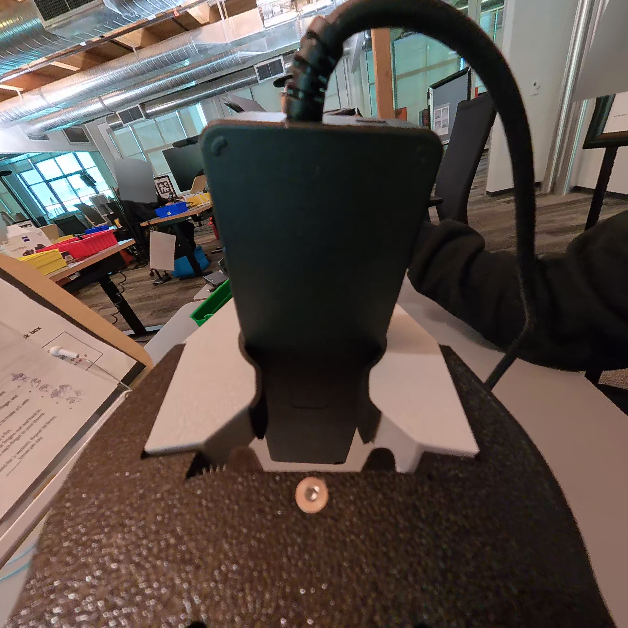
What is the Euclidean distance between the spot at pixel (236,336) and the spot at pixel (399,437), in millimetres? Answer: about 62 mm
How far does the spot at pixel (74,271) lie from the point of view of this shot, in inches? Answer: about 59.6 in
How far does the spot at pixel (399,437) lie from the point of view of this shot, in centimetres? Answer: about 6.5 cm
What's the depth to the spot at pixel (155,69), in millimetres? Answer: about 4622 mm
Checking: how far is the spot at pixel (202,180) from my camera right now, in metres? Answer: about 3.259 m
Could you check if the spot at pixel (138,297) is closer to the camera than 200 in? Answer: yep
